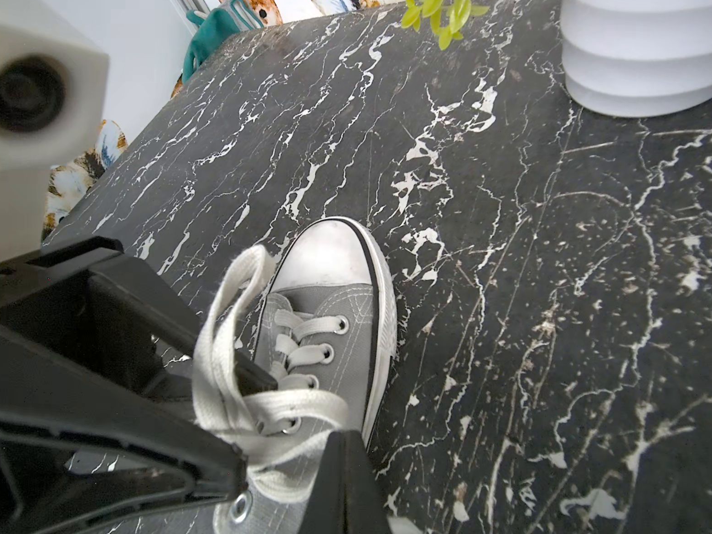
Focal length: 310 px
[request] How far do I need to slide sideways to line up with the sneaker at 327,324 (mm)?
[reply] 18 millimetres left
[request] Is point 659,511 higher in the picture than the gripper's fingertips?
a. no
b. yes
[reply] a.
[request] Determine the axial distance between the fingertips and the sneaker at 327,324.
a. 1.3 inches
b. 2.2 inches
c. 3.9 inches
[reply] c.
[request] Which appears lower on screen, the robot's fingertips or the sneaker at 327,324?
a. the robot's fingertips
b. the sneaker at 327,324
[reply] a.
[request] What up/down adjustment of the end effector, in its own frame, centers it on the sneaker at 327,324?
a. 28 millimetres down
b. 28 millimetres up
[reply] a.
